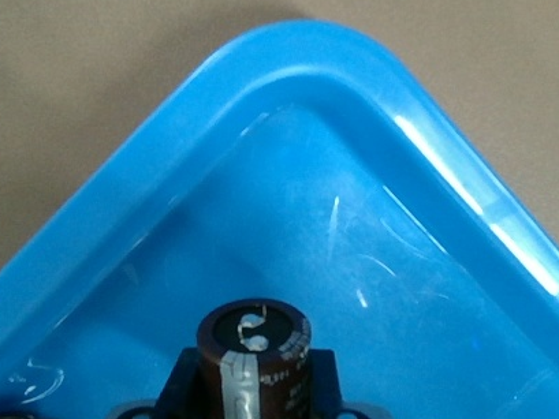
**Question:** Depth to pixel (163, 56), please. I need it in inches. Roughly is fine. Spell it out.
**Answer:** Six inches.

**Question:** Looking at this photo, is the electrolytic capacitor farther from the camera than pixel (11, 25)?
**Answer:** No.

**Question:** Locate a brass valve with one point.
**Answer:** No brass valve visible.

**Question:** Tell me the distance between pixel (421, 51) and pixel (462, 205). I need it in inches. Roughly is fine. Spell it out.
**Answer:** Two inches.

